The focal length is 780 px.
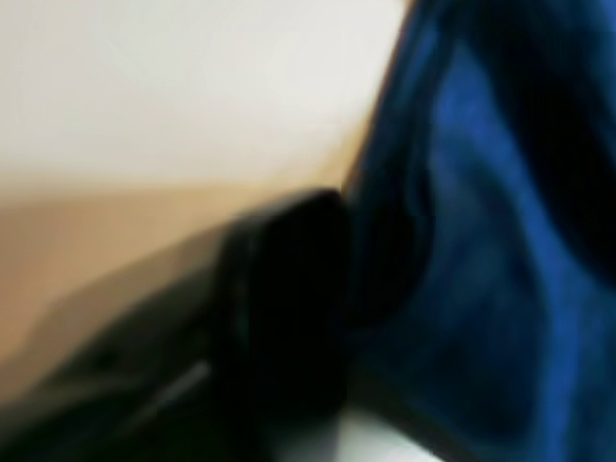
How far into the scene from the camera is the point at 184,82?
127 millimetres

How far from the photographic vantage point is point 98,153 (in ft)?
0.40

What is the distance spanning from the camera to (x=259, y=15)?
0.436ft

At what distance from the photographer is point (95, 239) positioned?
0.12 meters

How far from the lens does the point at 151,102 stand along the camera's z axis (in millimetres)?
125

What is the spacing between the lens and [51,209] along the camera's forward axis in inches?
4.62

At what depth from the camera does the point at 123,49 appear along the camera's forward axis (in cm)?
12.6
